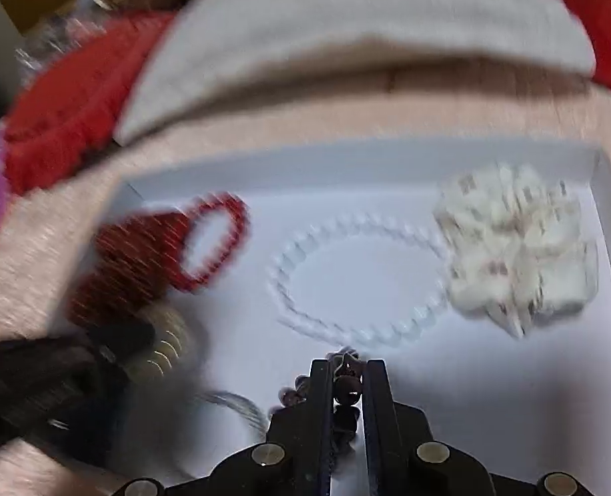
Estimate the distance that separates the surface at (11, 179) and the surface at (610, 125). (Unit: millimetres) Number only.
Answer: 632
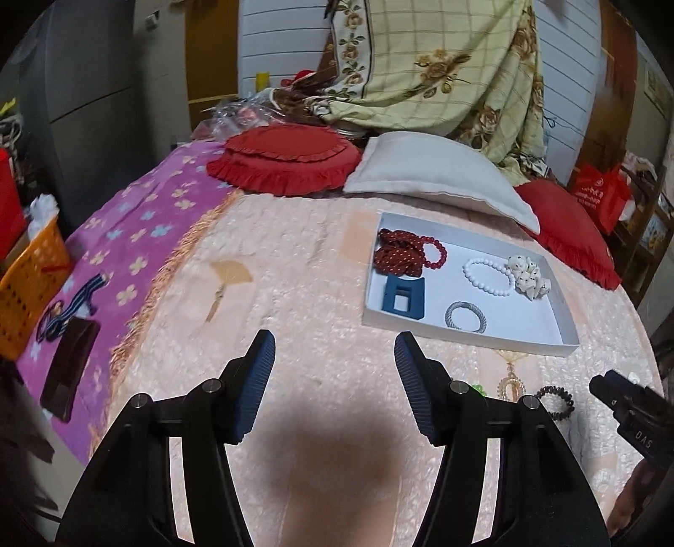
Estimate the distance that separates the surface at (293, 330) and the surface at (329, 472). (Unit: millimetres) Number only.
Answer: 156
